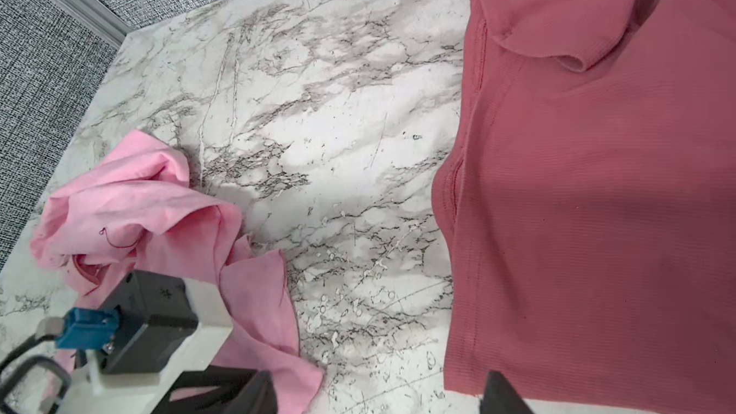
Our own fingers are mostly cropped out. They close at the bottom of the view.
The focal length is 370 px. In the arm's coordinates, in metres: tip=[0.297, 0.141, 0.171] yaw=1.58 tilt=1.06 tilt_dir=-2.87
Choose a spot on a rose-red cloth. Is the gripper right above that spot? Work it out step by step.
Rose-red cloth: pixel (688, 127)
Going straight down, the gripper lands at: (491, 404)
Offset right in the picture: about 0.116 m
Offset up in the picture: about 0.095 m
Picture right, in the arm's axes = (cos(yaw), sin(yaw)) = (cos(1.58), sin(1.58)) = (-0.009, 1.000)
Picture up, in the arm's axes = (-sin(yaw), cos(yaw)) = (-1.000, -0.009)
Move = offset right * picture right + offset up * picture up = 0.116 * (-0.009, 1.000) + 0.095 * (-1.000, -0.009) = (-0.096, 0.115) m
Target = tip + move = (0.297, 0.141) + (-0.096, 0.115) = (0.201, 0.256) m
Distance to move = sqrt((-0.096)^2 + 0.115^2) = 0.150 m
Lined up (within 0.02 m)? 0.150 >= 0.02, so no
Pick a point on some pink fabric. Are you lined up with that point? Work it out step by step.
Pink fabric: pixel (124, 219)
Going straight down, the gripper lands at: (491, 404)
Offset right in the picture: about -0.302 m
Offset up in the picture: about 0.147 m
Picture right, in the arm's axes = (cos(yaw), sin(yaw)) = (cos(1.58), sin(1.58)) = (-0.009, 1.000)
Picture up, in the arm's axes = (-sin(yaw), cos(yaw)) = (-1.000, -0.009)
Move = offset right * picture right + offset up * picture up = -0.302 * (-0.009, 1.000) + 0.147 * (-1.000, -0.009) = (-0.144, -0.303) m
Target = tip + move = (0.297, 0.141) + (-0.144, -0.303) = (0.153, -0.162) m
Distance to move = sqrt((-0.144)^2 + (-0.303)^2) = 0.335 m
Lined up (within 0.02 m)? 0.335 >= 0.02, so no
